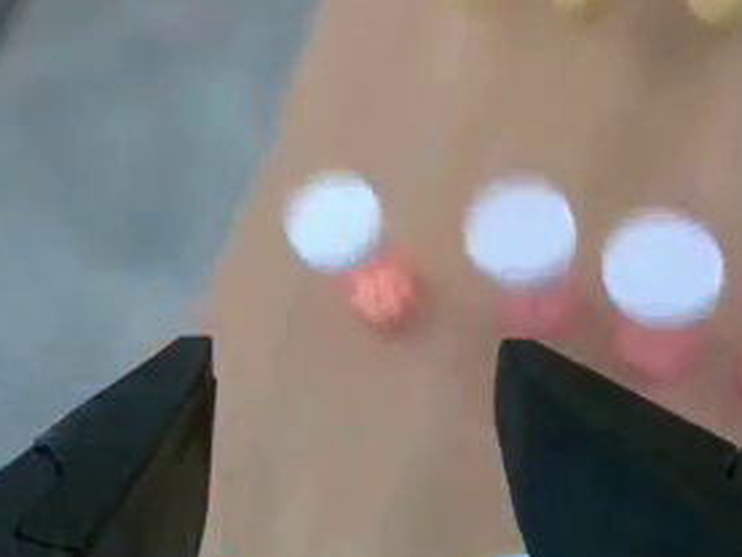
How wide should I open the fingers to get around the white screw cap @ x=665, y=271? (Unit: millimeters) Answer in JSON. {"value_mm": 26}
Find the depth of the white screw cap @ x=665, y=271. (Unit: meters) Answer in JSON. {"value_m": 0.202}
